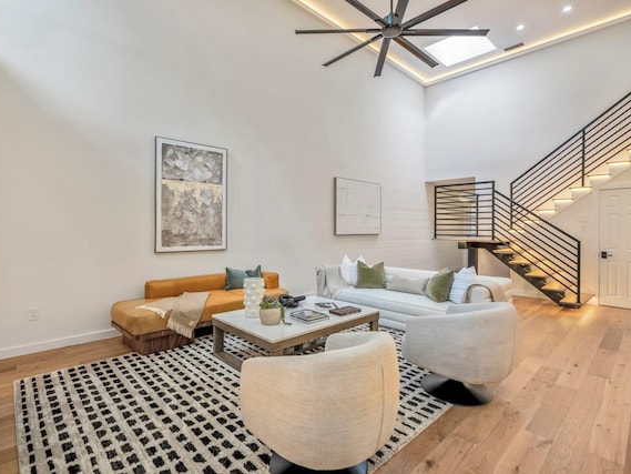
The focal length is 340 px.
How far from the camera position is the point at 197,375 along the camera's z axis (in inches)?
116

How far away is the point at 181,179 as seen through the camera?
4.41 m

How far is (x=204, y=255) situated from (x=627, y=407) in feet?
14.8

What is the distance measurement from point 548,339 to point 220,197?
452cm

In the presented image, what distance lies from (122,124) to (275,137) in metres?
2.20

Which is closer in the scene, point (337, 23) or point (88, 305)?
point (88, 305)

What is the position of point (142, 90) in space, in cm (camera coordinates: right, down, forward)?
(-208, -176, 414)

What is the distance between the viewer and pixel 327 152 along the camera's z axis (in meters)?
6.31

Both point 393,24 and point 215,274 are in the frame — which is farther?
point 215,274

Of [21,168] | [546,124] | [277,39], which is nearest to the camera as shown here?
[21,168]

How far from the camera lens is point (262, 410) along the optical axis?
1.66m

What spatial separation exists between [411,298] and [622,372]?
2.01 m

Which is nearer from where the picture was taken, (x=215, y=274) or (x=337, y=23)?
(x=215, y=274)

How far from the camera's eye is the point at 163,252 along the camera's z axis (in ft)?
14.2

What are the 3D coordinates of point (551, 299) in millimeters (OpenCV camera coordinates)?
(4044, 1061, 5757)

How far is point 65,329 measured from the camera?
12.1ft

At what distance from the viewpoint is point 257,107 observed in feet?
17.2

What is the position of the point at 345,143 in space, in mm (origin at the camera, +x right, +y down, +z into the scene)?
(589, -1812, 6623)

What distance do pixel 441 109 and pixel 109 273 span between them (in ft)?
25.9

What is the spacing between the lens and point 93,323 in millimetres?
3860

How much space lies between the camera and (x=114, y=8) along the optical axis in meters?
3.94

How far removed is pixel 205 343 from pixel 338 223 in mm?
3498

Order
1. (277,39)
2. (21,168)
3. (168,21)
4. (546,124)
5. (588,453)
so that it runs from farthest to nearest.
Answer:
(546,124) → (277,39) → (168,21) → (21,168) → (588,453)
